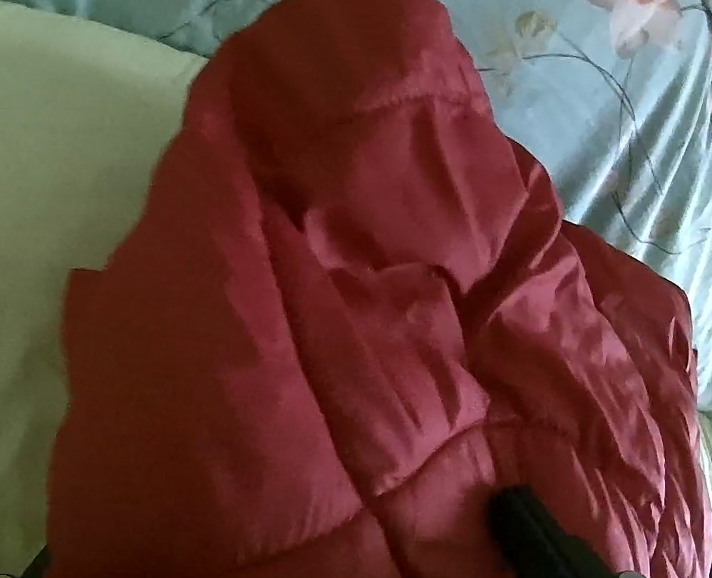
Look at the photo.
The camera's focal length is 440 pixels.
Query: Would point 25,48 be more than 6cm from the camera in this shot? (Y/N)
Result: Y
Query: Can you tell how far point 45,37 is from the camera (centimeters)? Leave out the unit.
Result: 15
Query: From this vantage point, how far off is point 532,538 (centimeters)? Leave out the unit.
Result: 8
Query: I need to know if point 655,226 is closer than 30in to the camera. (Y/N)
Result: Y
